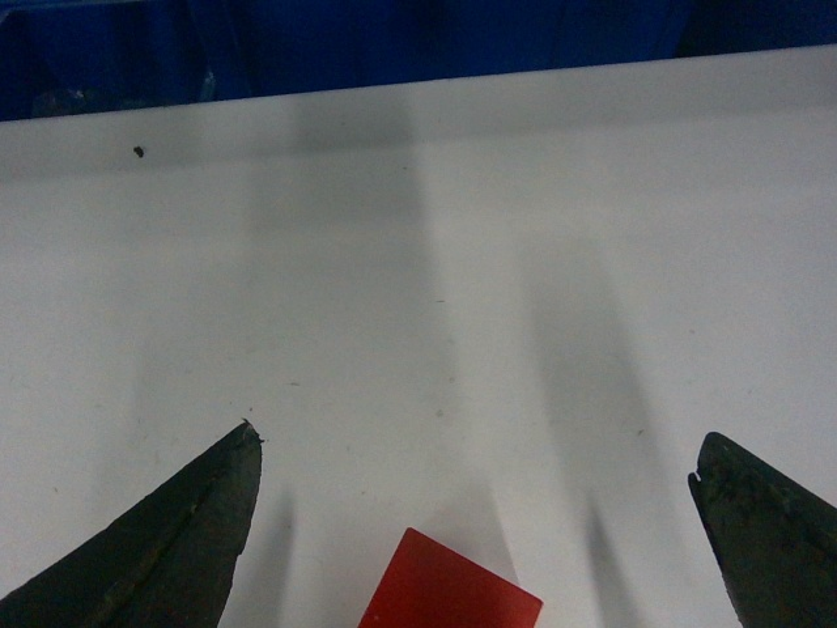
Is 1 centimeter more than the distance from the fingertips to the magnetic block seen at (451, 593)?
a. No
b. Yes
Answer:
a
